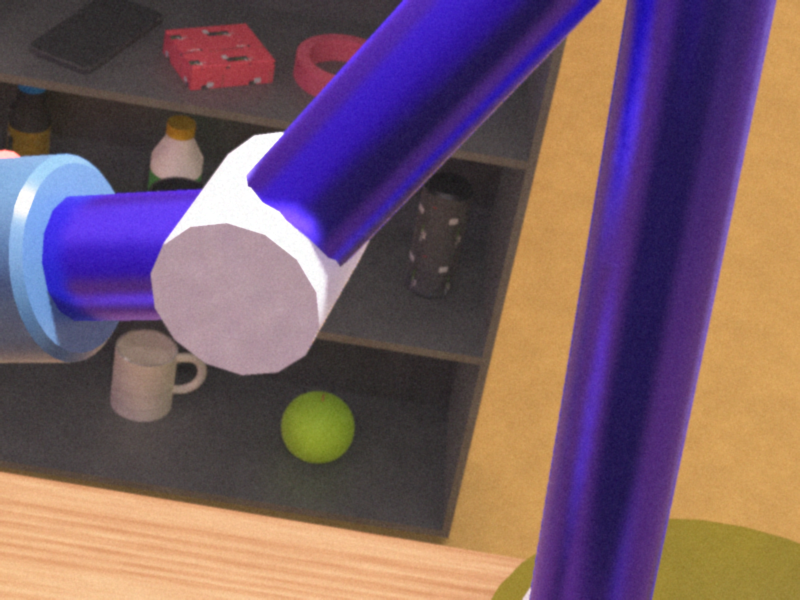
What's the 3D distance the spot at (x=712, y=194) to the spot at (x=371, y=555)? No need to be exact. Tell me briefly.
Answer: About 48 centimeters, straight-line.
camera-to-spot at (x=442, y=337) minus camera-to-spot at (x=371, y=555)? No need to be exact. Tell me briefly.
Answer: Approximately 113 centimeters.
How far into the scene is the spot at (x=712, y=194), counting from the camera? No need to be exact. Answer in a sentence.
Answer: It's 61 centimeters away.
